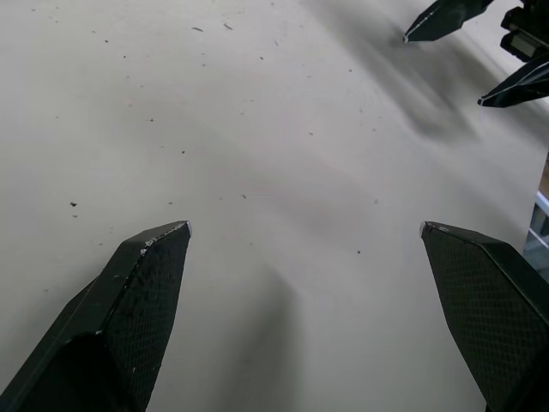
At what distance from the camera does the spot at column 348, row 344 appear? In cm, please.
about 11.6 cm
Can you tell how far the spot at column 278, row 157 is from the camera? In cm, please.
about 14.1 cm
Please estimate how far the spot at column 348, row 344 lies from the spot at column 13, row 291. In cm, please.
about 9.9 cm
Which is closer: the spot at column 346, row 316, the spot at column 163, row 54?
the spot at column 346, row 316
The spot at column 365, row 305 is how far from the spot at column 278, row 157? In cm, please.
about 6.8 cm
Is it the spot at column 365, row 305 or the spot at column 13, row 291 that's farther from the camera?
the spot at column 365, row 305
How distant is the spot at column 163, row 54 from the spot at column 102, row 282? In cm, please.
about 11.4 cm
